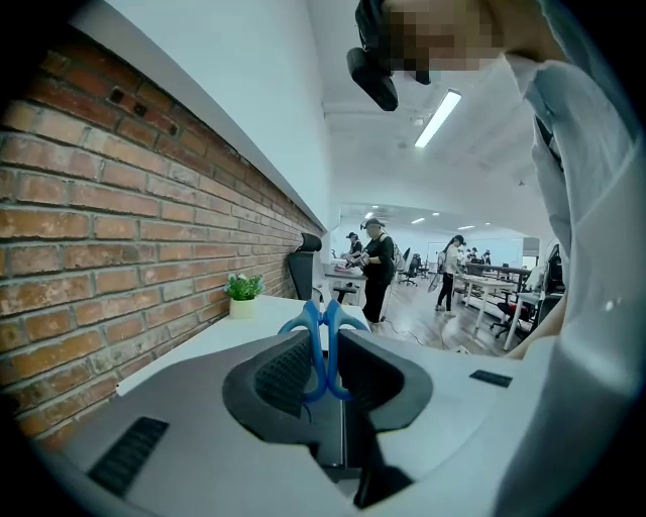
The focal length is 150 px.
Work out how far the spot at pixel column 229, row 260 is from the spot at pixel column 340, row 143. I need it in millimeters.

3256 mm.

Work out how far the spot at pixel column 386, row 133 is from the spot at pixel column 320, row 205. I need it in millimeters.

1980 mm.

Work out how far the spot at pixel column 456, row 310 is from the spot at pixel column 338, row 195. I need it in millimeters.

3575 mm.

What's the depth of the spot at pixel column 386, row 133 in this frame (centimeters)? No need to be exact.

224 cm.

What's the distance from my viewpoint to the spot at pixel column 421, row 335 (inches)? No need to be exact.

69 in.

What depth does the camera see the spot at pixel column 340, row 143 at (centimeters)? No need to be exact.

273 cm.

